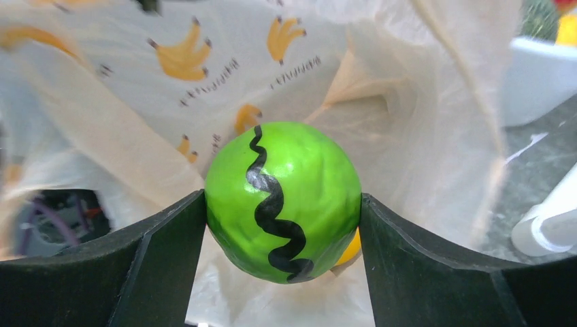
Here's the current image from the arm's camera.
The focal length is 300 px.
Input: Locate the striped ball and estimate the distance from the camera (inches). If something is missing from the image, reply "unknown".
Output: <282, 201>, 4.6 in
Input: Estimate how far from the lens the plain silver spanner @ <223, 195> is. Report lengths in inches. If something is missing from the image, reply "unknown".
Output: unknown
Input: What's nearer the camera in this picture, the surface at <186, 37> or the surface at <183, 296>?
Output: the surface at <183, 296>
